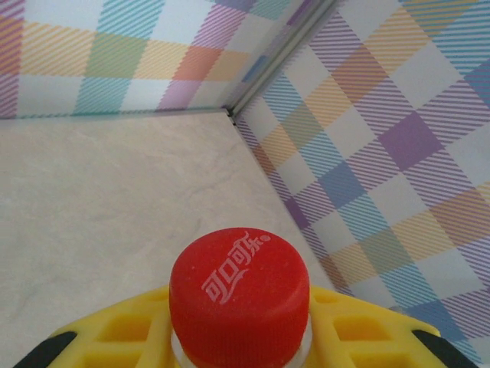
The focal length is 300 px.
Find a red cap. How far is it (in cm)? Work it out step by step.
Location: (239, 300)
Opposite edges: (169, 297), (308, 297)
Span in pixels = 308 - 169 = 139 px
Physical span ≈ 3.0 cm
Distance from the camera = focal length × physical span / span in pixels = 300 × 3.0 / 139 = 6.5 cm
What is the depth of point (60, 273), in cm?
39.8
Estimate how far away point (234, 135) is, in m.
0.771
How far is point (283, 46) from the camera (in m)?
0.697
